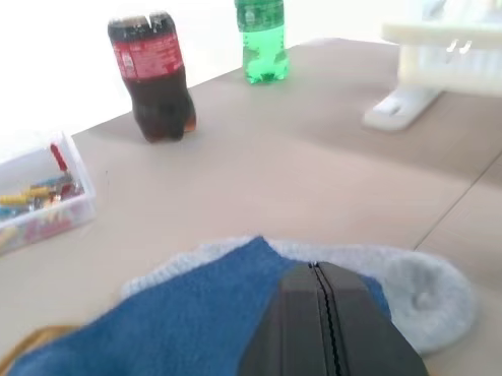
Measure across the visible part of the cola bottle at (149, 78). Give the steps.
Physical size ≈ 5.9 cm
Opposite edges: (125, 84), (184, 70)
Size in pixels = √((184 − 125)² + (84 − 70)²) = 61 px
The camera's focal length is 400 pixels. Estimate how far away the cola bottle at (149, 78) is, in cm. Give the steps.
Depth = focal length × physical size ÷ size in pixels = 400 × 5.9 ÷ 61 = 38.7 cm
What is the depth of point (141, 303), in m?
0.196
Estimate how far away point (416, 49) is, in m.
0.293
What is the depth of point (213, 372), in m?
0.164
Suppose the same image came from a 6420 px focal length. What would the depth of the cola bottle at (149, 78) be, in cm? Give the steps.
Depth = focal length × physical size ÷ size in pixels = 6420 × 5.9 ÷ 61 = 621.0 cm
